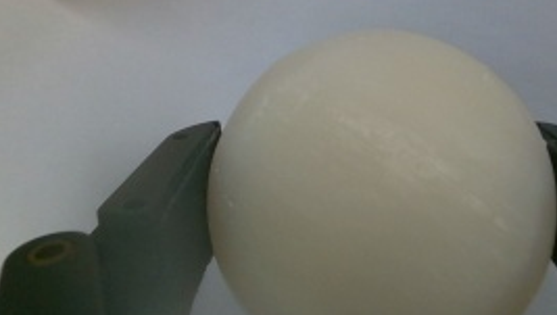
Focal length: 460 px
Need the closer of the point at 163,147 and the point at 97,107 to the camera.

The point at 163,147

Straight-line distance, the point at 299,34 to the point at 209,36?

Approx. 0.031 m

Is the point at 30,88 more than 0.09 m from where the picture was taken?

Yes

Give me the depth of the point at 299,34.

Approx. 0.150 m

